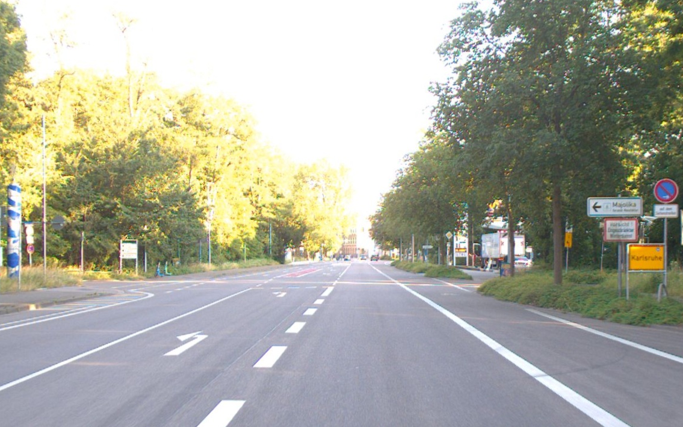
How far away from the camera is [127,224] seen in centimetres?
6845

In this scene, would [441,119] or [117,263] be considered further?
[117,263]

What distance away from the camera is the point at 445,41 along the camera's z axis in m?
33.0

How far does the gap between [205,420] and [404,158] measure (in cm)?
6516

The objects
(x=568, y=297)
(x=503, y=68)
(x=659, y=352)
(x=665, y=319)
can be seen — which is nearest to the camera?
(x=659, y=352)

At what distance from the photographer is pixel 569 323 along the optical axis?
76.9 ft

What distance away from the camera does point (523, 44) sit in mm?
30519

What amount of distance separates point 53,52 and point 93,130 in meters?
6.77

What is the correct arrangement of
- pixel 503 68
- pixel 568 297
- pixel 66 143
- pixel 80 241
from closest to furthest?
pixel 568 297, pixel 503 68, pixel 80 241, pixel 66 143

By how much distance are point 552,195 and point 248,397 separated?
23.9m

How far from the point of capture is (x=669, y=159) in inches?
2443

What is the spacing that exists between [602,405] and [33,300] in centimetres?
3135

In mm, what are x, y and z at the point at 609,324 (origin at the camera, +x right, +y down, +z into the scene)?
(6537, 2578, 23407)

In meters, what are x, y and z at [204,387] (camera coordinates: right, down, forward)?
(-1.62, 1.95, 11.45)

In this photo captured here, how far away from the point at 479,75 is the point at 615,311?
29.0 feet

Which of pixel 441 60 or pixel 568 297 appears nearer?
pixel 568 297

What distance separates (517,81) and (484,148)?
7.15ft

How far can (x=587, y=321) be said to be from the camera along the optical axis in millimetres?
24605

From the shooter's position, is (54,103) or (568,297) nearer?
(568,297)

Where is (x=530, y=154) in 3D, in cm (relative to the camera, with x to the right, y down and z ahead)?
(569, -169, 2916)

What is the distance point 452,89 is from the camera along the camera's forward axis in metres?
30.9

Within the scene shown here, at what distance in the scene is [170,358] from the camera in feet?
49.4

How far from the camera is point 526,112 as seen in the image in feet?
110
